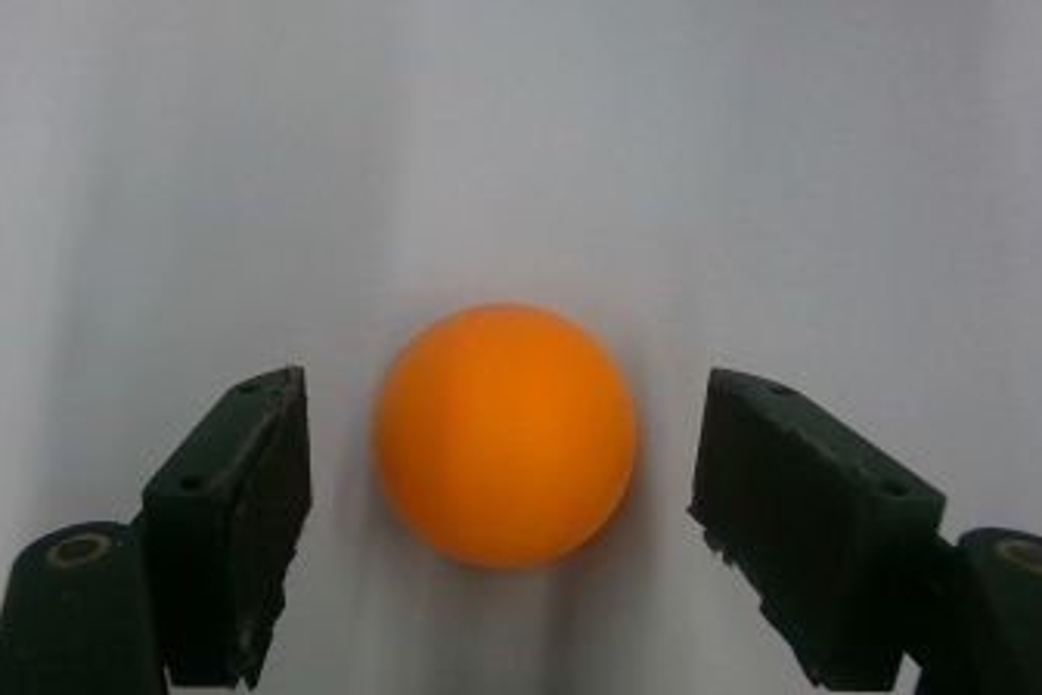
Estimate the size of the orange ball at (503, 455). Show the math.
Real size ≈ 3.8 cm
Edge pixels: (503, 305), (503, 569)
Apparent size = 569 − 305 = 264 px
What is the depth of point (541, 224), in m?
0.13
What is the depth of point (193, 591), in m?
0.07
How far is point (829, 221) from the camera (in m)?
0.13
